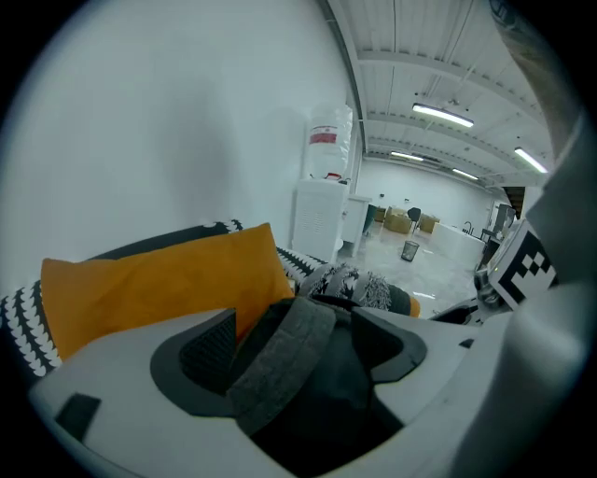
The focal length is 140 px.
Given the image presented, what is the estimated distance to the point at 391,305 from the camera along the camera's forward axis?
306mm

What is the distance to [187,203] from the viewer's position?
0.341 metres

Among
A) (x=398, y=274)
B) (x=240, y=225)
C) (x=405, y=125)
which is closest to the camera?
(x=240, y=225)

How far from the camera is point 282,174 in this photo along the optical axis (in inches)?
28.37

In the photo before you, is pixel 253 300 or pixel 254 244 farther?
pixel 254 244

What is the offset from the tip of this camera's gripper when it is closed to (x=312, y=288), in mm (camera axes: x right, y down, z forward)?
(29, 78, 260)

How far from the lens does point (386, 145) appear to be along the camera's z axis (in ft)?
14.013

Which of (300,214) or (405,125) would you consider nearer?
(300,214)

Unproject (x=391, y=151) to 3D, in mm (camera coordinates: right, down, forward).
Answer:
(3910, -3745, 4803)

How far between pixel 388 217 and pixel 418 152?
2.949 m

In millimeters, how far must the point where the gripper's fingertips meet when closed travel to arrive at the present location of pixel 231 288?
180

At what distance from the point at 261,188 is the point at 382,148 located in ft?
21.569

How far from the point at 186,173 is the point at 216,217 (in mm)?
179

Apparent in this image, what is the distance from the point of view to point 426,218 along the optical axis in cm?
442.4

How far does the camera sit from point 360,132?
11.507 feet

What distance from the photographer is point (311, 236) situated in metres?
0.881

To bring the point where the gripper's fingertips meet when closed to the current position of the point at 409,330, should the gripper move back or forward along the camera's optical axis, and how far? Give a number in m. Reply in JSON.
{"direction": "back", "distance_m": 0.063}

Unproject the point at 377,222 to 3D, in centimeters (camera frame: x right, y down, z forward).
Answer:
(303.0, -65.8, 505.9)

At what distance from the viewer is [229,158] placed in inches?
16.58

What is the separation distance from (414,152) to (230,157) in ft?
21.977

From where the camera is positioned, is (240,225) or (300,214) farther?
(300,214)

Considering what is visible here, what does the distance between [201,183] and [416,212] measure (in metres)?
5.720

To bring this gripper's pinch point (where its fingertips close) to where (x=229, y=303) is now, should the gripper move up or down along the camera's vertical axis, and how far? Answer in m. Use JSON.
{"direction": "down", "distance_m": 0.057}

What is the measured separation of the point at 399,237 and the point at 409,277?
7.640 ft

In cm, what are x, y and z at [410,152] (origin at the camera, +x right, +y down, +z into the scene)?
(440.1, -343.8, 417.6)

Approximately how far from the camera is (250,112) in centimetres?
42.2

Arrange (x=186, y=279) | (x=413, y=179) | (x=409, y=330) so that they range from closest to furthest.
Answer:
(x=409, y=330), (x=186, y=279), (x=413, y=179)
